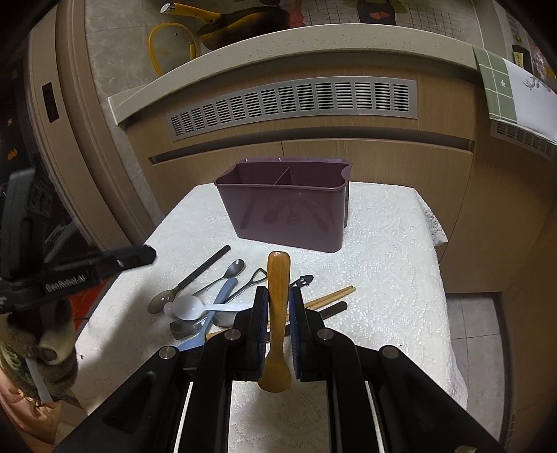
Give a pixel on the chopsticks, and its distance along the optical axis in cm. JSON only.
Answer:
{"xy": [331, 296], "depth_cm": 24.5}

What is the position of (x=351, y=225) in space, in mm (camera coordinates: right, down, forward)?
(119, -18, 336)

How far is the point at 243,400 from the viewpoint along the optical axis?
0.169 metres

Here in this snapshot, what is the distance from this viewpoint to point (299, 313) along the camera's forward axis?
0.092m

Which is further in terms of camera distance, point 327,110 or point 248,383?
point 327,110

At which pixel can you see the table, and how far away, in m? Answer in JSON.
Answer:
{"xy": [383, 279], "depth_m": 0.248}

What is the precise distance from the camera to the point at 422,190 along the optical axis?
15.63 inches

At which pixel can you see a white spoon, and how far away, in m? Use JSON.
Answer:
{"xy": [184, 308], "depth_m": 0.264}

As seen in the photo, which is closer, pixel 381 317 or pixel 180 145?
pixel 381 317

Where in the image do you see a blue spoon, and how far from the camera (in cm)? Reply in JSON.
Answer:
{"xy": [224, 296], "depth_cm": 27.0}

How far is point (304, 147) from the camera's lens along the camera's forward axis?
432mm

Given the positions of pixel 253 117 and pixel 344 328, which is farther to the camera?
pixel 253 117

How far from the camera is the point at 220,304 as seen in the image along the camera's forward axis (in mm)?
265

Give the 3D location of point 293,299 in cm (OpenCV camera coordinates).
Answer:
(0.8, 3.2, 10.7)

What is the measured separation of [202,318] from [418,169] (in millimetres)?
486

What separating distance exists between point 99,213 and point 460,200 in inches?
41.32

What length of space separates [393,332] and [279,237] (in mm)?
207

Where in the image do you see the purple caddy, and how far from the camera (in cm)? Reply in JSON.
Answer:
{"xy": [285, 216], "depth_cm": 28.6}

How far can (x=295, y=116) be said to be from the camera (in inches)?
15.25

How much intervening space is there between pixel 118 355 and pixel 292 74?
567 millimetres

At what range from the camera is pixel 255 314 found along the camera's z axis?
0.295ft

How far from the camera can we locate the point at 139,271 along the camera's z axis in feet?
1.121

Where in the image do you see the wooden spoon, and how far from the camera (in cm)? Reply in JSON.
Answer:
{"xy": [279, 279], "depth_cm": 12.4}
